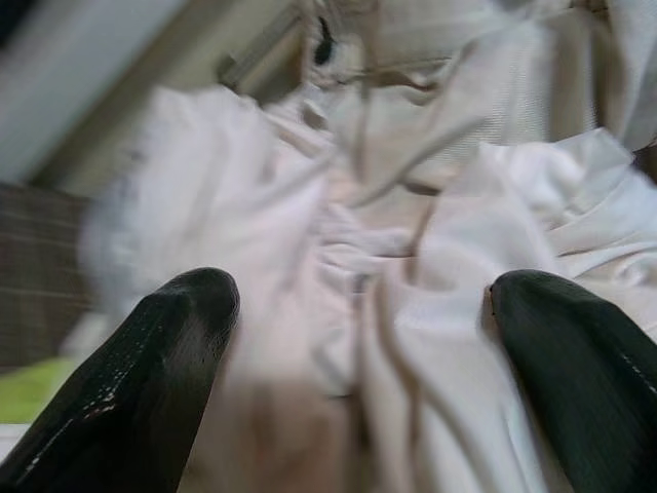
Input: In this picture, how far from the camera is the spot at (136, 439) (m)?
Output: approx. 0.062 m
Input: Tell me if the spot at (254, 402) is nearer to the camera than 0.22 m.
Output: yes
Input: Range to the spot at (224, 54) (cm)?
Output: approx. 29.3 cm
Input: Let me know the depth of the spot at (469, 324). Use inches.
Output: approx. 3.9 in
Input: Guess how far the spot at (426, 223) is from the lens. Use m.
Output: approx. 0.146 m
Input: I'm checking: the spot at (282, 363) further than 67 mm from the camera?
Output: yes
